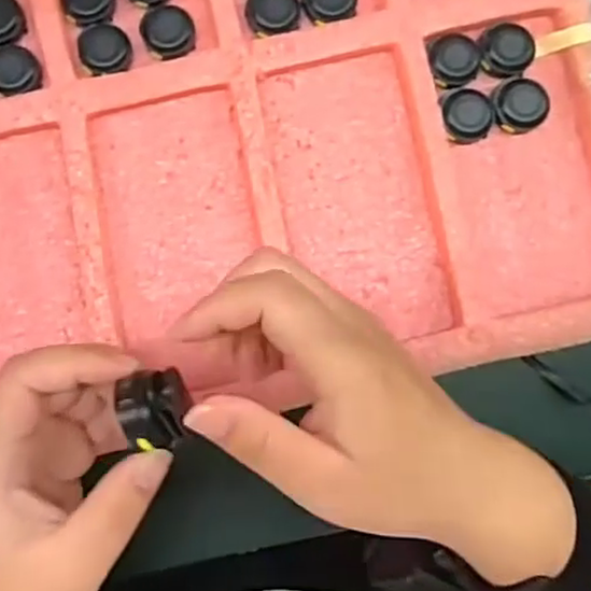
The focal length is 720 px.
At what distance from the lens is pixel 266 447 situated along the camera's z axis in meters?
0.257

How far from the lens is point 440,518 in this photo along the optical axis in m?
0.283

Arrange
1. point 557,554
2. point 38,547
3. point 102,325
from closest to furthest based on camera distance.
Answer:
1. point 38,547
2. point 557,554
3. point 102,325

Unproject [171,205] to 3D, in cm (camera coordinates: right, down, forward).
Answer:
(-7.1, -5.2, 40.0)

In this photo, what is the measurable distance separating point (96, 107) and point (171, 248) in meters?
0.089

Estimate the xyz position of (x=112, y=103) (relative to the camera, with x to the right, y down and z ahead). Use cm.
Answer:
(-10.2, -10.7, 38.6)

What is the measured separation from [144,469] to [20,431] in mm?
48

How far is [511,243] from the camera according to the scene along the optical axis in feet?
1.360

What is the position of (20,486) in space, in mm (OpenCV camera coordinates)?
(-103, 70, 271)

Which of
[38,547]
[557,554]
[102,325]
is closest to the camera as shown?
[38,547]

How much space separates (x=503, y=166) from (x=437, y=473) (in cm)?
20.5

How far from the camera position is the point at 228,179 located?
0.401 meters

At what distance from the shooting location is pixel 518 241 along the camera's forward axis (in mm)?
415

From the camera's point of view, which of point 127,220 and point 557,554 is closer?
point 557,554

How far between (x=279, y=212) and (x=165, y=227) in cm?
6.5

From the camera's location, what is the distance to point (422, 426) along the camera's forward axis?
274 millimetres

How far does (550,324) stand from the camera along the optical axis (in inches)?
15.73

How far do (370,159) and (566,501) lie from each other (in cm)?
19.7

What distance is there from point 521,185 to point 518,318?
7.6cm

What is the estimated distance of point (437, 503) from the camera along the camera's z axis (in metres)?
0.280

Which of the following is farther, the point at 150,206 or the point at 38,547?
the point at 150,206

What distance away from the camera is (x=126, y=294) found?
393mm

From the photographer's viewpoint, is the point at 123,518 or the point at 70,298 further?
the point at 70,298
